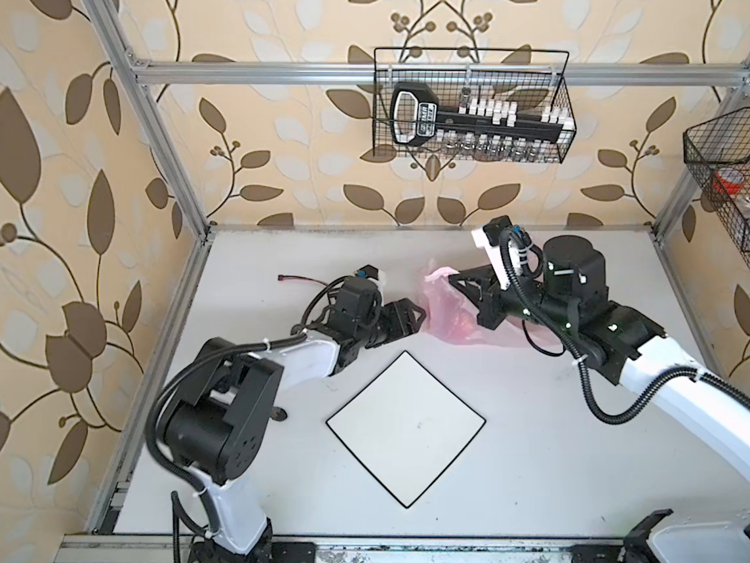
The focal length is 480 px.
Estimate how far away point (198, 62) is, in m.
0.943
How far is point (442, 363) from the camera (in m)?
0.985
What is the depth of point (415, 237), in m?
1.242
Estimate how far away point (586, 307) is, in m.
0.571
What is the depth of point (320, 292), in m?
0.920
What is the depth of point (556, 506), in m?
0.818
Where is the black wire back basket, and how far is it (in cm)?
(437, 105), 84.0 cm
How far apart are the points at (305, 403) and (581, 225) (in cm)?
82.3
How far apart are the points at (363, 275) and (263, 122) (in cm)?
42.6
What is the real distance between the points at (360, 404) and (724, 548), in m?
0.592
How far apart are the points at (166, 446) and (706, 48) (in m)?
1.104
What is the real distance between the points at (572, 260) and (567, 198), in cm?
70.0
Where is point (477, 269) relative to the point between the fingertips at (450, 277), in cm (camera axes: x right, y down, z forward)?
3.5, -1.1, -3.7
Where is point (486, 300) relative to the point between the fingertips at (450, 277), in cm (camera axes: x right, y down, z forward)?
3.8, 3.0, -9.6
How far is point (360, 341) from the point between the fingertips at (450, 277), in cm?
17.3
